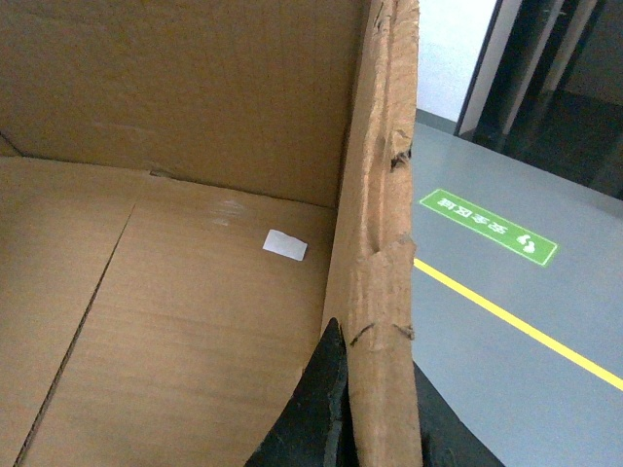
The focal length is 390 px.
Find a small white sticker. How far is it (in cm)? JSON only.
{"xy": [279, 243], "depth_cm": 28.6}
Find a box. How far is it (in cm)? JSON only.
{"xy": [198, 126], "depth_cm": 25.2}
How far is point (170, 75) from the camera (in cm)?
21.7
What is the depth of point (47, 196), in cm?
29.5
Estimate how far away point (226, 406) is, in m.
0.23
